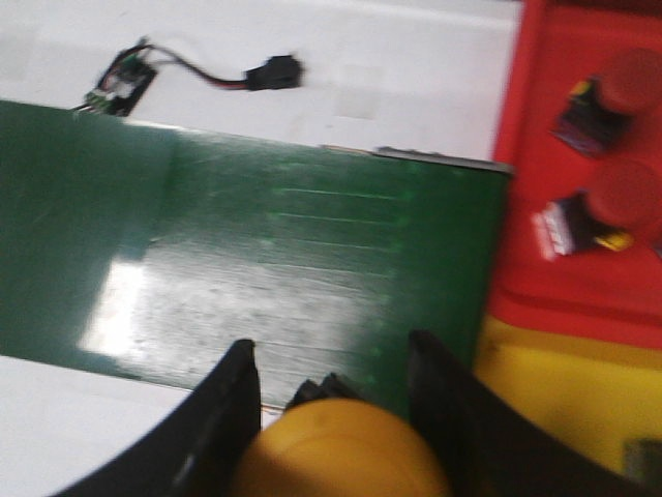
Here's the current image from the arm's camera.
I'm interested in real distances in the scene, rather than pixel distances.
Straight-line distance, the spot at pixel (464, 74) to the spot at pixel (288, 262): 7.8 inches.
From where the picture was taken, the spot at pixel (334, 82) is about 14.9 inches away.
Along the optical axis, the spot at pixel (138, 57) lies beyond the spot at pixel (288, 262) by 3.9 inches.
